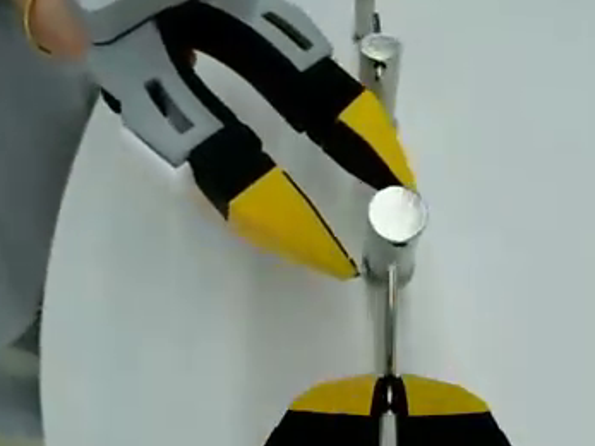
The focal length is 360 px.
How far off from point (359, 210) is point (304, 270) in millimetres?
42

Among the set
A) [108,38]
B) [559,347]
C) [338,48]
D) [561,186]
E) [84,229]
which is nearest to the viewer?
[108,38]

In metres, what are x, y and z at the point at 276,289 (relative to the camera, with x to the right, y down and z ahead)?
(-0.011, 0.032, 0.177)

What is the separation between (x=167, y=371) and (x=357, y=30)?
0.246 metres

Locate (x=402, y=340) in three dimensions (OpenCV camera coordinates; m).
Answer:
(0.047, 0.055, 0.157)

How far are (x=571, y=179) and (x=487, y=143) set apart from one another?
0.058 m

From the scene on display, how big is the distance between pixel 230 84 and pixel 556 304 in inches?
9.58

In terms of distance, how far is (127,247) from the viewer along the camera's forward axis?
7.97 inches

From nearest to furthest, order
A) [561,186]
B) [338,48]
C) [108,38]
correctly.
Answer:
[108,38], [561,186], [338,48]

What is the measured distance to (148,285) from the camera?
191 mm

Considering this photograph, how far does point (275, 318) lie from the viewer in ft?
0.564

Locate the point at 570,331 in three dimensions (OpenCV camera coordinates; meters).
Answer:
(0.133, 0.057, 0.139)

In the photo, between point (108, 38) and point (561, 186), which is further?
point (561, 186)

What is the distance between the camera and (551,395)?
129 mm

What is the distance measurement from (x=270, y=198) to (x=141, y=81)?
0.205 ft

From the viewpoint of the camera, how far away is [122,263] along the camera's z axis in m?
0.199

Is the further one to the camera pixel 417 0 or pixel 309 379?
pixel 417 0

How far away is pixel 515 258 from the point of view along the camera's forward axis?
0.160 metres

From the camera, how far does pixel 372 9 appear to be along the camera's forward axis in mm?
210

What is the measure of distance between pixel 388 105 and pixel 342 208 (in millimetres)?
58

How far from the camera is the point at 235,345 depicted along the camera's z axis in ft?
0.558

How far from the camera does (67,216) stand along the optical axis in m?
0.222

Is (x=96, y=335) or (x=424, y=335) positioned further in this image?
(x=96, y=335)
